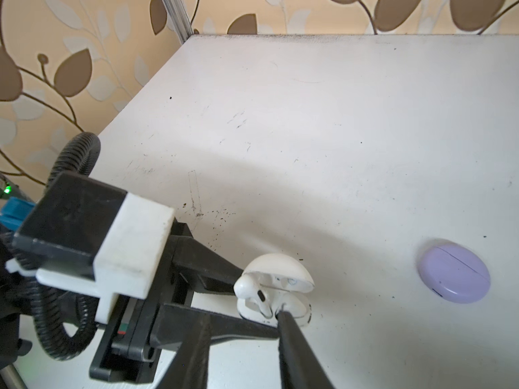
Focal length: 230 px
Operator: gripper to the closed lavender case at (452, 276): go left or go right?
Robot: right
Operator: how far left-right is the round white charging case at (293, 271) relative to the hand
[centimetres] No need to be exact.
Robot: right 3
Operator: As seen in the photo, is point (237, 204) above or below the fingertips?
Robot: above
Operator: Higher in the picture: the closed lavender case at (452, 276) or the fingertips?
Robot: the closed lavender case at (452, 276)
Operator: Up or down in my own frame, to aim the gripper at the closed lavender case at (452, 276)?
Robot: down
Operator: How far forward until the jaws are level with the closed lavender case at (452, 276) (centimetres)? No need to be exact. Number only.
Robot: 9
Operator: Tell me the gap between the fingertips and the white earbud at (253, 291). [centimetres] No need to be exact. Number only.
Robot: 5
